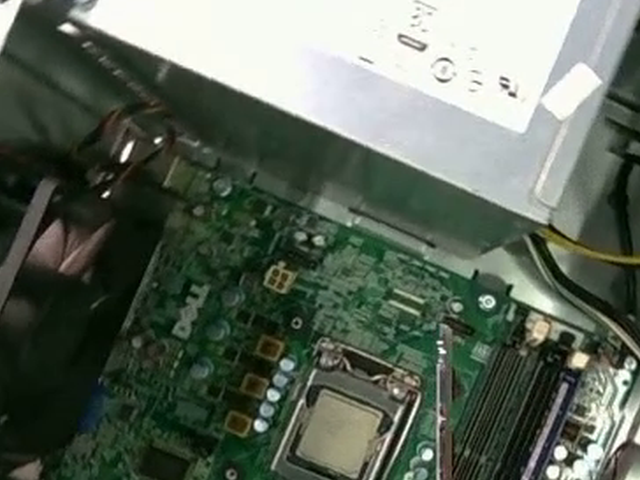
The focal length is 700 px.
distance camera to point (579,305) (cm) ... 30.7
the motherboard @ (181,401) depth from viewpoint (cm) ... 32.3
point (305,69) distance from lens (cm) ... 18.6
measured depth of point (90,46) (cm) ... 21.5
